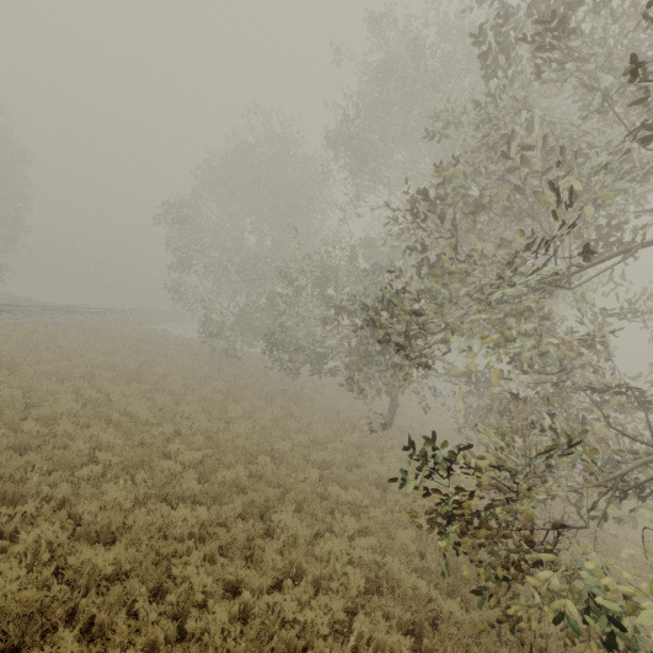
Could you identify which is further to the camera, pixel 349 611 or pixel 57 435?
pixel 57 435

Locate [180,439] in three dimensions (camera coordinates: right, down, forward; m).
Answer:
(-4.00, 3.10, 10.45)

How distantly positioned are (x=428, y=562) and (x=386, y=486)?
3958mm

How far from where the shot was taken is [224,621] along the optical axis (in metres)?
5.28

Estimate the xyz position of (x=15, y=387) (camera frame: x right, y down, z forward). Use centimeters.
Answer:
(-900, 179, 1101)

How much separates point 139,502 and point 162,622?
3446 millimetres

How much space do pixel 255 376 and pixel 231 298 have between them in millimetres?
9937

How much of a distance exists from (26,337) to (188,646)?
18692 millimetres

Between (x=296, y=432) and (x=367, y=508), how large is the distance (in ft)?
19.0

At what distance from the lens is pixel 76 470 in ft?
26.4

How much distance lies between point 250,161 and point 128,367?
15.2 metres

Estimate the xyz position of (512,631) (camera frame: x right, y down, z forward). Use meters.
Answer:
(2.27, 3.75, 4.71)

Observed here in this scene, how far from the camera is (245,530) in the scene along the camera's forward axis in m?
7.37

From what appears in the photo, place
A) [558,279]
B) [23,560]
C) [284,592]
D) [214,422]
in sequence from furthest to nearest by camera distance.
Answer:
[214,422] > [558,279] > [284,592] > [23,560]

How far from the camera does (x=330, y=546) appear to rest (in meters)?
7.01

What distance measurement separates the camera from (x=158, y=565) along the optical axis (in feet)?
18.5

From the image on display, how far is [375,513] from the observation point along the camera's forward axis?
9.00m

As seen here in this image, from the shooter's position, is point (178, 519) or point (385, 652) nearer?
point (385, 652)

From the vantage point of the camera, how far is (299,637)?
5.51 metres

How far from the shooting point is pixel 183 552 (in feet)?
20.3

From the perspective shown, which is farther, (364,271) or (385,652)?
(364,271)

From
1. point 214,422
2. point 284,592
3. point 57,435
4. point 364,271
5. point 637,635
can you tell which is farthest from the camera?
point 364,271

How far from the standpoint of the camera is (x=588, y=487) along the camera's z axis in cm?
488
